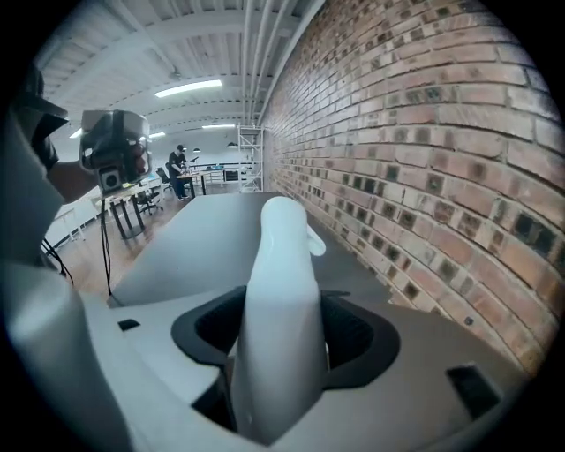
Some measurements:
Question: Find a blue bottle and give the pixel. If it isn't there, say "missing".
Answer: missing

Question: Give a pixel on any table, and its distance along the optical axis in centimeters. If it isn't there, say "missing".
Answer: (199, 233), 53.4 centimetres

